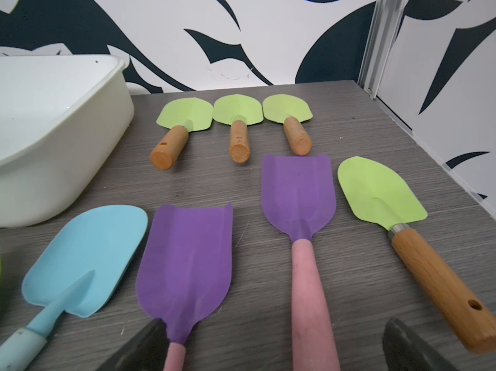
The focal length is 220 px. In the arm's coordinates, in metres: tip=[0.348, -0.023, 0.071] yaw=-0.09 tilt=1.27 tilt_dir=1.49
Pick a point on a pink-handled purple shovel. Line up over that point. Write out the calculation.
Pink-handled purple shovel: pixel (298, 193)
Going straight down, the gripper lands at: (284, 366)
Offset right in the picture ≈ 0.016 m
Offset up in the picture ≈ 0.131 m
Picture right, in the arm's axes = (cos(yaw), sin(yaw)) = (cos(-0.09), sin(-0.09)) = (0.996, -0.090)
Picture up, in the arm's axes = (-sin(yaw), cos(yaw)) = (0.090, 0.996)
Move = offset right * picture right + offset up * picture up = 0.016 * (0.996, -0.090) + 0.131 * (0.090, 0.996) = (0.028, 0.129) m
New position = tip + move = (0.348, -0.023) + (0.028, 0.129) = (0.376, 0.106) m
Length of the move = sqrt(0.028^2 + 0.129^2) = 0.132 m
Already lined up (within 0.02 m)? 0.132 >= 0.02, so no
